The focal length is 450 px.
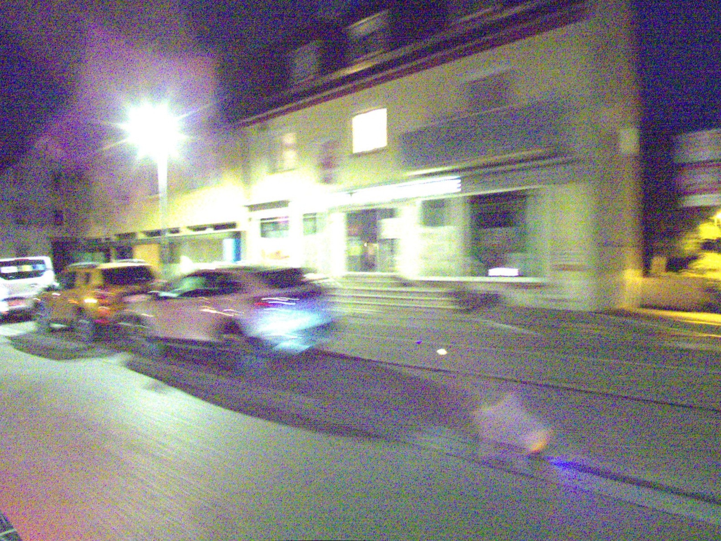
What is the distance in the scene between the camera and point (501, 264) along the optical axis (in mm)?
12222

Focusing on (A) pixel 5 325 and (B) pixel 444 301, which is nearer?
(B) pixel 444 301

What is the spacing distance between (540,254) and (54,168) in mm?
37630

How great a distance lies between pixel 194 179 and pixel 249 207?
456cm

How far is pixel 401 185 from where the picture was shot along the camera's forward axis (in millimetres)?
13493

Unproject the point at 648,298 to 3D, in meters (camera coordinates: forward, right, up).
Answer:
(18.51, 11.23, -1.07)

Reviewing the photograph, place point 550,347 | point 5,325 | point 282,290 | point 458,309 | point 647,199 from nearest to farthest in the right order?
point 282,290
point 550,347
point 458,309
point 5,325
point 647,199

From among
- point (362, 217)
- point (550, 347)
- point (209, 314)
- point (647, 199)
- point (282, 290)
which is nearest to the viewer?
point (282, 290)

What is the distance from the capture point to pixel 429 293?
1200 centimetres

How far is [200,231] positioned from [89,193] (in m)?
12.2

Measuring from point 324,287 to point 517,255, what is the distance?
23.1 ft

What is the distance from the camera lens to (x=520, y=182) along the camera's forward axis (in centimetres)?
1151

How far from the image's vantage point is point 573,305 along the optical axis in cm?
1116

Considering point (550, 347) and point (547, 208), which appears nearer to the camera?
point (550, 347)

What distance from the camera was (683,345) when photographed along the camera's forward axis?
6.89 m

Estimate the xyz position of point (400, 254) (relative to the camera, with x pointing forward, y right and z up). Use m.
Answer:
(13.89, 1.22, 0.46)

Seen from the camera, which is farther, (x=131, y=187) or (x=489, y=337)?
(x=131, y=187)

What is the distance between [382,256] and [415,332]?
580 cm

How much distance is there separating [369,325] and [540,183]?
5526mm

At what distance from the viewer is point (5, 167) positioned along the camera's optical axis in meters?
32.3

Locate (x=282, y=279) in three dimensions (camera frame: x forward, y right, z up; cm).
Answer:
(626, -110, -12)

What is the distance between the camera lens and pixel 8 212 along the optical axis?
31876mm

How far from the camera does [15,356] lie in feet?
25.0
